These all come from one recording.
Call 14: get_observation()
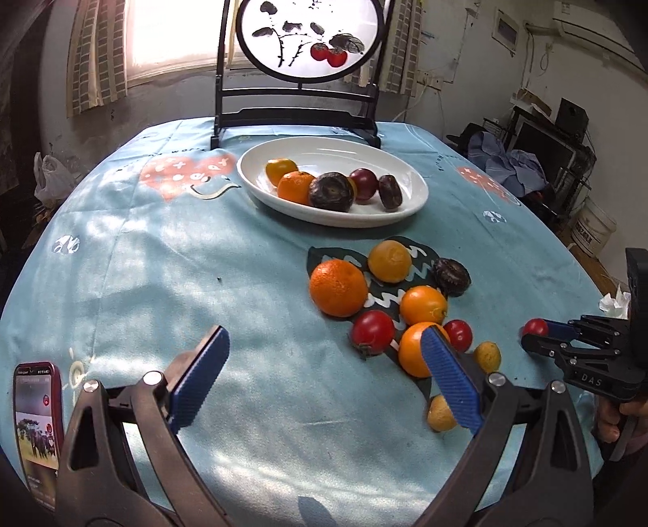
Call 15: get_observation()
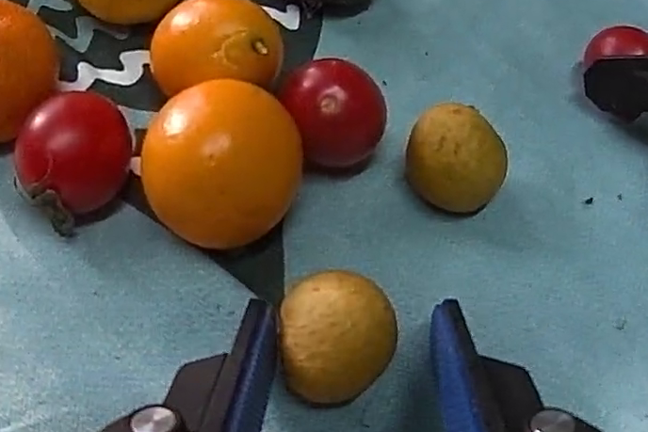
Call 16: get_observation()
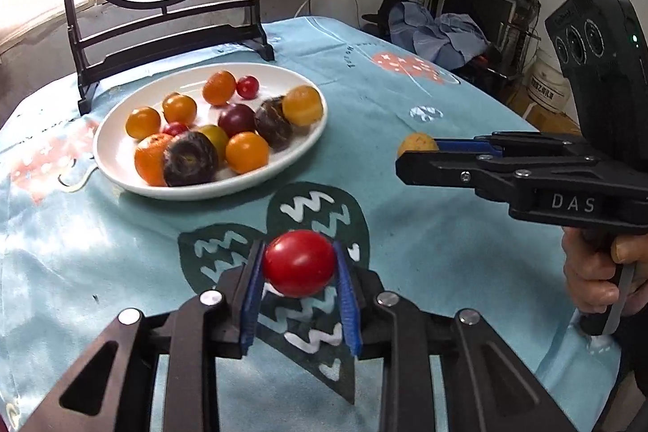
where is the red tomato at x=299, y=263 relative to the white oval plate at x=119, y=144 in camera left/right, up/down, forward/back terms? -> Right 19.8 centimetres, then down 6.9 centimetres, then back 15.6 centimetres.
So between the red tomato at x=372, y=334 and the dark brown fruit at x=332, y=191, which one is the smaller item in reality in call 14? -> The red tomato.
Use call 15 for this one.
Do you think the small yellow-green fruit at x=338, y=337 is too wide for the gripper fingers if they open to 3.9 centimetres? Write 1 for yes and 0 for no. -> 0
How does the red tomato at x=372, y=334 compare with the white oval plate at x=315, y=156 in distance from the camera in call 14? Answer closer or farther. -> Closer.
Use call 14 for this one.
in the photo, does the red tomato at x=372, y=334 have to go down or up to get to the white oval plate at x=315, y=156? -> Up.
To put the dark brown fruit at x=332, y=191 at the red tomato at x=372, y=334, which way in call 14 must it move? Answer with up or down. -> Down.
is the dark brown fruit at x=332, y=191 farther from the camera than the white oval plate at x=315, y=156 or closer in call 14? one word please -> Closer.
